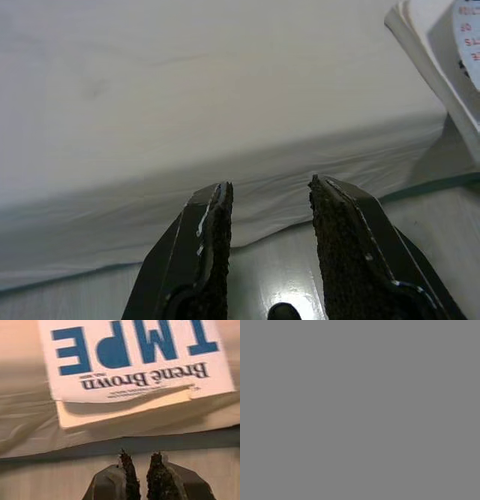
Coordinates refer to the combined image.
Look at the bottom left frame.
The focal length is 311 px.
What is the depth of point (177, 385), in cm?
26.2
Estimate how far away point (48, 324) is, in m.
0.256
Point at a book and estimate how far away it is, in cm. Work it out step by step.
Position in the image: (128, 329)
Endpoints: (40, 335), (216, 330)
Size in the image = √((216 - 40)² + (335 - 330)²) = 176 px
Actual size ≈ 15.2 cm
Depth = focal length × actual size / size in the image = 311 × 15.2 / 176 = 26.9 cm
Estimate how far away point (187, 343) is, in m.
0.267
